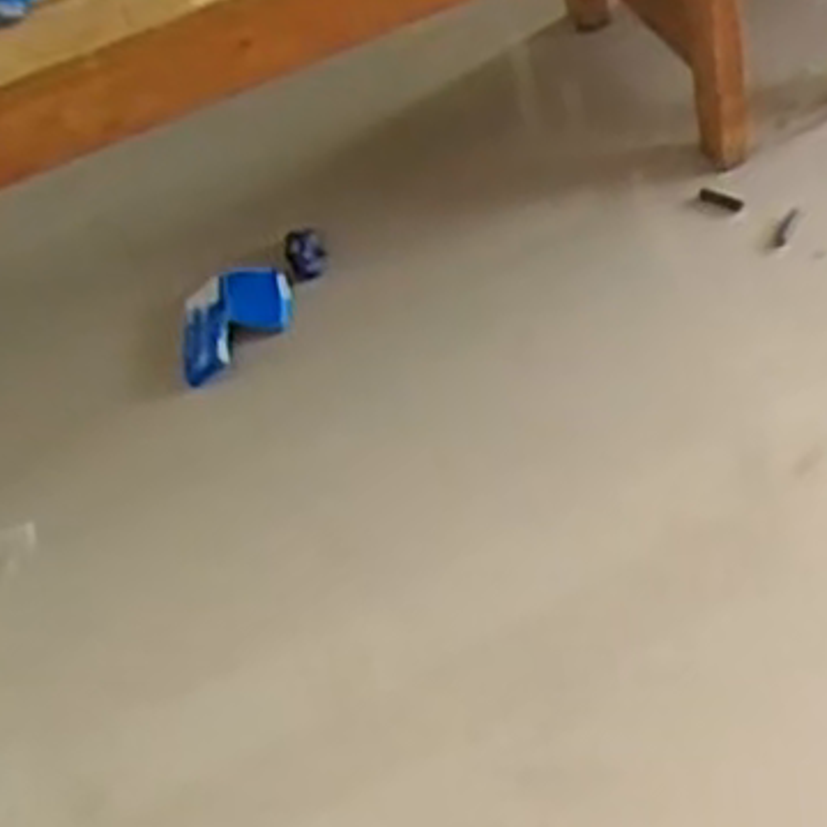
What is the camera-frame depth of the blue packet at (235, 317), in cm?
175.4
